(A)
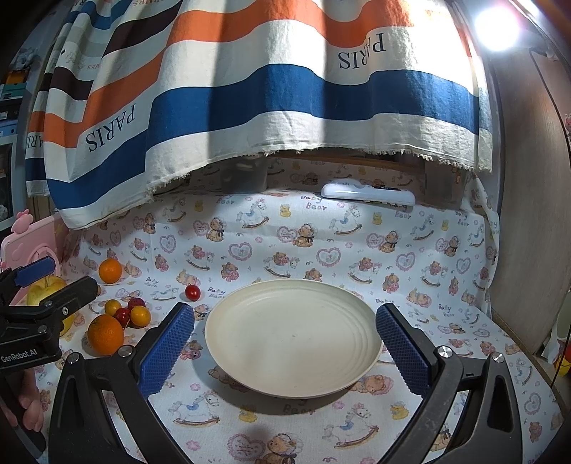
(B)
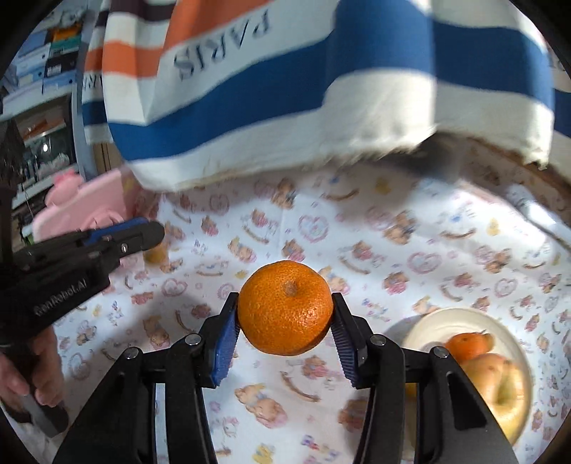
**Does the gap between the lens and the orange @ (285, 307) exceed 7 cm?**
Yep.

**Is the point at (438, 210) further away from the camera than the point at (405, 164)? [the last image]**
Nope.

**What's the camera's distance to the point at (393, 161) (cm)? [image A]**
41.7 cm.

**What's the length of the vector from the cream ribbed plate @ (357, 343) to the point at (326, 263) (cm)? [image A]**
13.7 cm.

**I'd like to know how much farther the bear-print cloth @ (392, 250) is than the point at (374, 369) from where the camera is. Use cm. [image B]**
14.7 cm.

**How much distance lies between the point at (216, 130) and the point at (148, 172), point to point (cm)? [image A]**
10.3 cm.

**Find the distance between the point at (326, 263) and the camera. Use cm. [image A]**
32.7 cm.

